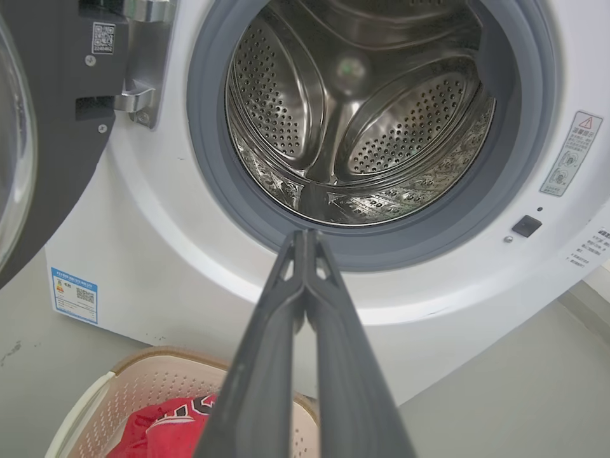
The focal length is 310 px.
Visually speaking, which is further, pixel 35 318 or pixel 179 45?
pixel 35 318

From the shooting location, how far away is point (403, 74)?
0.60 m

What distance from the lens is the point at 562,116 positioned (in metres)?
0.27

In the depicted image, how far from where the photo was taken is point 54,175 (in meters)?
0.25

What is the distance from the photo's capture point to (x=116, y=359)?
1.695ft

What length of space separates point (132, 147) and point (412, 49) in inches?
20.24

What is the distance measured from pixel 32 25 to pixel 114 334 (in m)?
0.50

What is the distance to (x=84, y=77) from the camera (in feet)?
0.73

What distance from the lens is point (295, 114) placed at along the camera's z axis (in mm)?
673

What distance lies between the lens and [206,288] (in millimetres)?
422

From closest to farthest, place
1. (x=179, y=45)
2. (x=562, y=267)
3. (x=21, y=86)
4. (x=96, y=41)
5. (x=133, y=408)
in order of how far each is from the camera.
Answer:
(x=21, y=86)
(x=96, y=41)
(x=179, y=45)
(x=562, y=267)
(x=133, y=408)

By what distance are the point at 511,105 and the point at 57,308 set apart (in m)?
0.67

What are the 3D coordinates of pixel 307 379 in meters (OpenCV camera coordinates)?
(0.004, 0.240, 0.505)

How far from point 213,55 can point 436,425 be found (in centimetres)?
78.2

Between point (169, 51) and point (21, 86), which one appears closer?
point (21, 86)

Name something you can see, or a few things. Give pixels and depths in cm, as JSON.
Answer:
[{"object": "drum", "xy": [351, 128], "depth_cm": 67.3}, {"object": "red cloth", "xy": [168, 425], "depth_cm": 36.1}, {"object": "basket", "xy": [142, 388], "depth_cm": 43.3}]

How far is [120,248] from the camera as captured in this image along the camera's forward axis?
397mm

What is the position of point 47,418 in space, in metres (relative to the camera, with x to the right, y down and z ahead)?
(-0.356, 0.263, 0.429)
